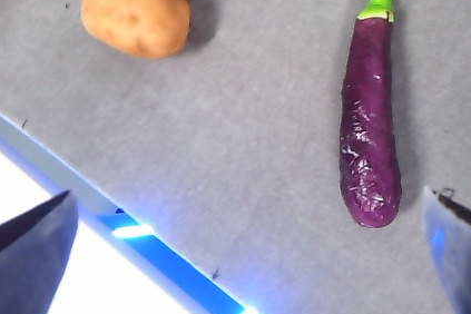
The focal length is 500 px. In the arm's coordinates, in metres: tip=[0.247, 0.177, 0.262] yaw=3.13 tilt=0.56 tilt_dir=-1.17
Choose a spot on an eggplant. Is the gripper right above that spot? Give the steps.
Eggplant: pixel (370, 114)
Going straight down, the gripper lands at: (336, 187)
Offset right in the picture ~ 0.026 m
Offset up in the picture ~ 0.050 m
Picture right, in the arm's axes = (cos(yaw), sin(yaw)) = (cos(3.13), sin(3.13)) = (-1.000, 0.012)
Picture up, in the arm's axes = (-sin(yaw), cos(yaw)) = (-0.012, -1.000)
Move = offset right * picture right + offset up * picture up = 0.026 * (-1.000, 0.012) + 0.050 * (-0.012, -1.000) = (-0.027, -0.050) m
New position = tip + move = (0.247, 0.177) + (-0.027, -0.050) = (0.220, 0.127) m
Length of the move = sqrt((-0.027)**2 + (-0.050)**2) = 0.057 m
Lined up (within 0.02 m)? 0.057 >= 0.02, so no
